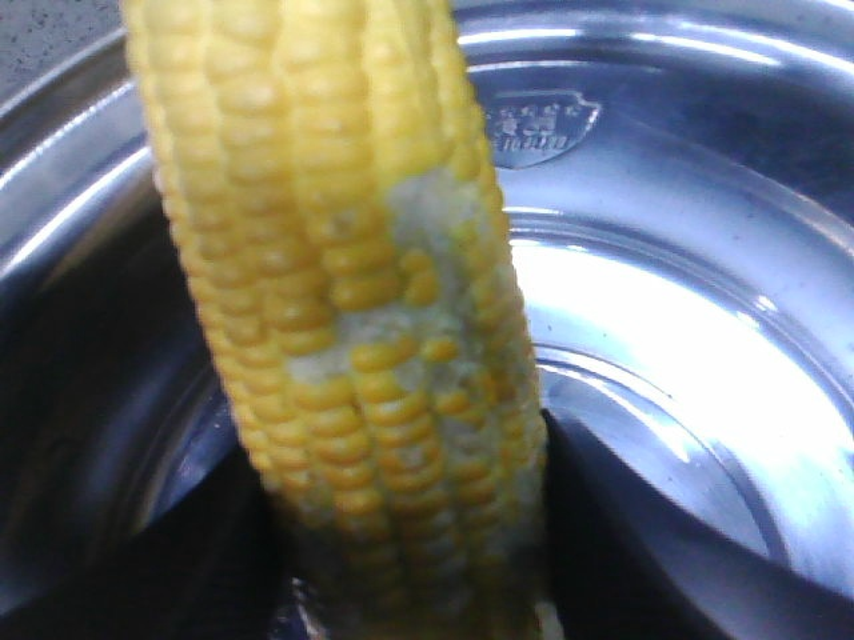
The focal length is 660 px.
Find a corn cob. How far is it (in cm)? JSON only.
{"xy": [327, 186], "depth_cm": 7.2}
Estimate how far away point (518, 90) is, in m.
0.130
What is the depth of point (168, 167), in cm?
7.6
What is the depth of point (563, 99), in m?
0.133
